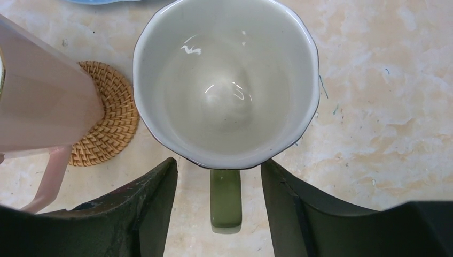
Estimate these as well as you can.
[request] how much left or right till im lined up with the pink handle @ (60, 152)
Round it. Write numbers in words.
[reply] twelve centimetres to the left
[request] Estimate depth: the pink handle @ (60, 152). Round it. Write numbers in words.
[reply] seventeen centimetres
